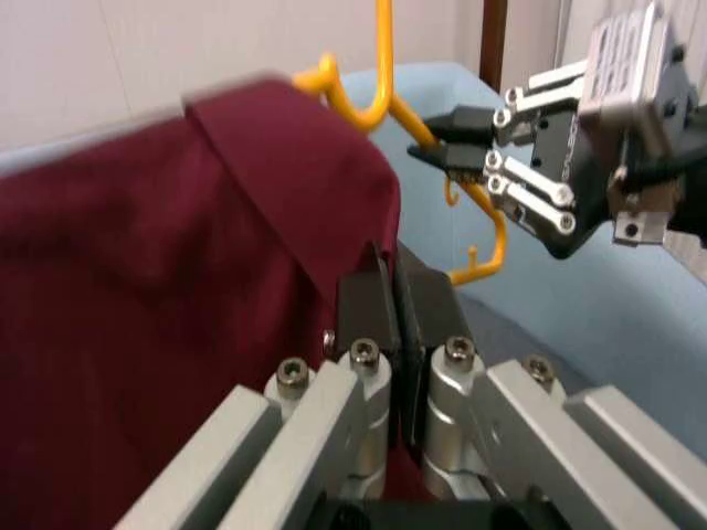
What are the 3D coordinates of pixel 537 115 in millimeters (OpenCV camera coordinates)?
(126, -76, 241)

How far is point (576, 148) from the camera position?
217 millimetres

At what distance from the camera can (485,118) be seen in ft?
0.831

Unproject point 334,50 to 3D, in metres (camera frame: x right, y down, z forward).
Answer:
(-0.034, -0.344, 0.759)

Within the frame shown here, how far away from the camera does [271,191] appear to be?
0.166 m

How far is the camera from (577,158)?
217 millimetres

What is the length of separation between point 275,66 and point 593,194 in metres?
0.639

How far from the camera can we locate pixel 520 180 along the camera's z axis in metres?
0.231

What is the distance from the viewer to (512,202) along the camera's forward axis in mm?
230

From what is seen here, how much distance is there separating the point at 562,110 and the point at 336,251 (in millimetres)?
171

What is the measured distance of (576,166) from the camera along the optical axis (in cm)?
21.7

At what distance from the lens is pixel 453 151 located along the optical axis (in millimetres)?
259

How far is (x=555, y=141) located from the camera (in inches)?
8.98

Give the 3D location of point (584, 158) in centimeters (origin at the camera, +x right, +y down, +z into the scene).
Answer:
(14.1, -4.8, 21.3)

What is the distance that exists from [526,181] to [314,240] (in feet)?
0.487
